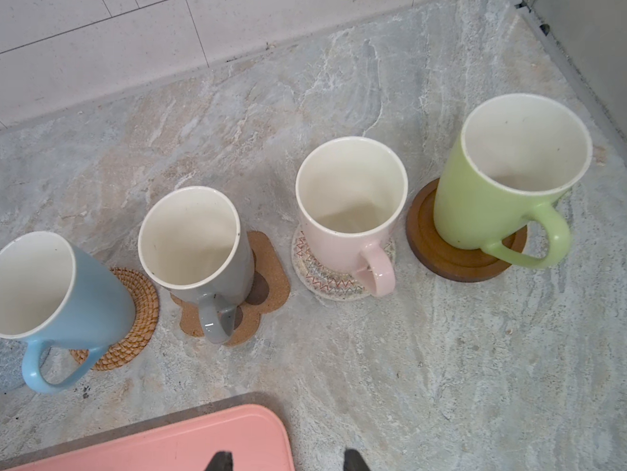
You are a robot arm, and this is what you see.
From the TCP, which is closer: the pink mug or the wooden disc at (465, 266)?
The pink mug.
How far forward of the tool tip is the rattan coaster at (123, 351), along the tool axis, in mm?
Roughly 206 mm.
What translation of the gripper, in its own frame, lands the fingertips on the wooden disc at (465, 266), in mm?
174 mm to the right, 36 mm down, 220 mm forward.
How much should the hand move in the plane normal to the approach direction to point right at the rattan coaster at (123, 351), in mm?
168 mm to the left, 121 mm down.
